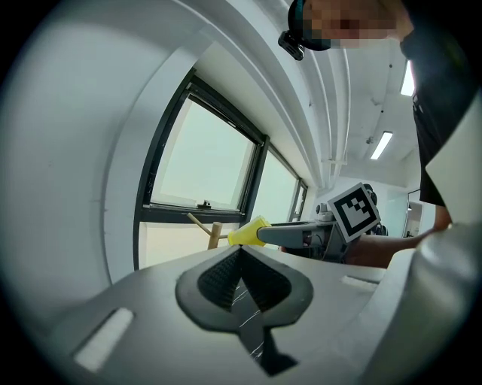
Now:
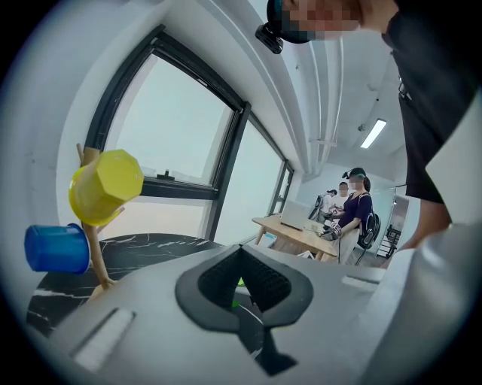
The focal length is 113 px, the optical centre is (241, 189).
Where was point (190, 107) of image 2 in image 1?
[222, 146]
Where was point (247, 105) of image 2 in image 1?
[267, 138]
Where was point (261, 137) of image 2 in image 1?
[279, 163]
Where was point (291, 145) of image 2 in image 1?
[305, 167]
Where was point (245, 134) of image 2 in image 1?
[266, 163]
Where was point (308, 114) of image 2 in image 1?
[319, 140]
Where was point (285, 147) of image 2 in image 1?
[300, 169]
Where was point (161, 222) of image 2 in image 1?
[198, 243]
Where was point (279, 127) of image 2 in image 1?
[294, 153]
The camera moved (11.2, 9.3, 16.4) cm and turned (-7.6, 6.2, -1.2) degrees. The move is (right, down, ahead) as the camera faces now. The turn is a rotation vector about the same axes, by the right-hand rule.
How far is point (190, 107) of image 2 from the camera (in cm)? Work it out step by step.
In image 1: (222, 146)
Lens distortion: too large to triangulate
Depth by eye ≈ 64.7 cm
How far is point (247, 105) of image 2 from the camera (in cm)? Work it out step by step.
In image 1: (267, 138)
Lens distortion: too large to triangulate
Depth by eye ≈ 91.5 cm
